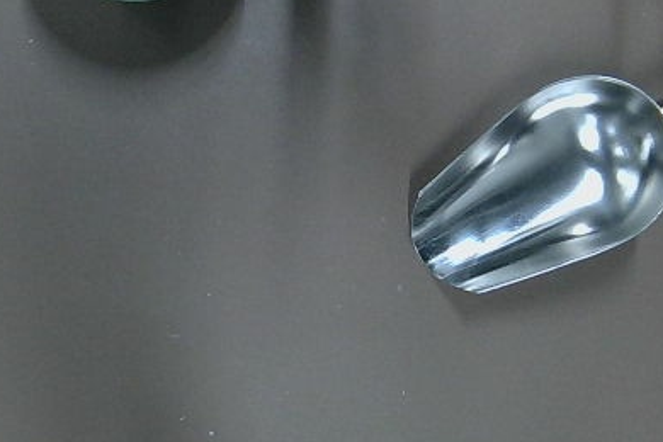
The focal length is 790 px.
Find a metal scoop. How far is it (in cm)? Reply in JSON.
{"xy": [572, 175], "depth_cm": 45.5}
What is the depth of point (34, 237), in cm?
47.5
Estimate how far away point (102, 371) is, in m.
0.472
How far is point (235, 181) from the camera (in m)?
0.477
